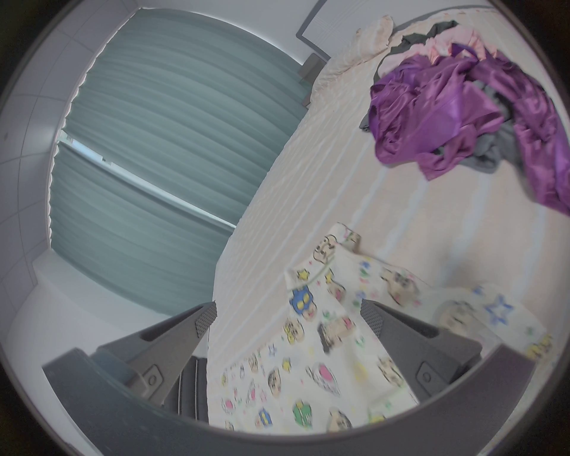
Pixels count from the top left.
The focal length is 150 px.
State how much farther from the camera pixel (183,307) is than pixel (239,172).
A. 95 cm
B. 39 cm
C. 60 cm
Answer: B.
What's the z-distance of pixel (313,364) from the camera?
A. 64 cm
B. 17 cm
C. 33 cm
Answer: B.
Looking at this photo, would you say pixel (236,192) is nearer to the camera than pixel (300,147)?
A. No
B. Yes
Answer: A.
